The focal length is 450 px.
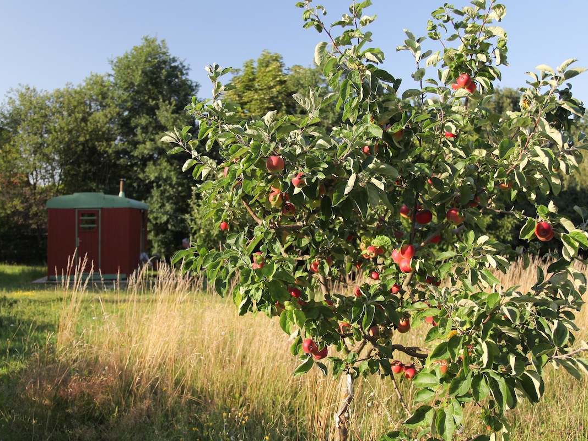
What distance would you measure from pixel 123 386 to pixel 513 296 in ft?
8.79

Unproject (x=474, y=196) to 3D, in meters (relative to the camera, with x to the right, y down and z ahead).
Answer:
(0.71, -0.09, 1.81)

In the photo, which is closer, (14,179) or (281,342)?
(281,342)

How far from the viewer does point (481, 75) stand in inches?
72.0

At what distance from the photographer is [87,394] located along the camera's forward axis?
2.95m

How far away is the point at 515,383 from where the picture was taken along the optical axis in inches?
54.9

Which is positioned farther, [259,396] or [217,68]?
[259,396]

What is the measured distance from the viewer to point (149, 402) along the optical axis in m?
2.93

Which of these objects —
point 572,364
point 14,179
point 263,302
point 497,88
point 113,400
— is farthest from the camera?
point 497,88

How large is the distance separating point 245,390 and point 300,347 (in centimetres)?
158

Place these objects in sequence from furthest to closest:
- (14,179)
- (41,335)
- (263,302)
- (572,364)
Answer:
1. (14,179)
2. (41,335)
3. (263,302)
4. (572,364)

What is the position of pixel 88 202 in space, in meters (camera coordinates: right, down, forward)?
(-4.91, -0.44, 10.74)

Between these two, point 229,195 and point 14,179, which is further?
point 14,179

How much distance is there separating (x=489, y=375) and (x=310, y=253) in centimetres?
88

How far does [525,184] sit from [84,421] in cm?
290

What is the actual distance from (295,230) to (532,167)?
35.0 inches

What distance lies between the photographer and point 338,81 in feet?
5.47

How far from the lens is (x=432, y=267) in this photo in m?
1.67

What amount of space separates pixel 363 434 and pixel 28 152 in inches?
650

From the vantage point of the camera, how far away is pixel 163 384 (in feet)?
10.4

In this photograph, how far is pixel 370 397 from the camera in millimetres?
2897

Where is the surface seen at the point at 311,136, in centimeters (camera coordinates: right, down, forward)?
(6, -30, 163)

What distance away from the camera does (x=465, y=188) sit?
5.42 ft
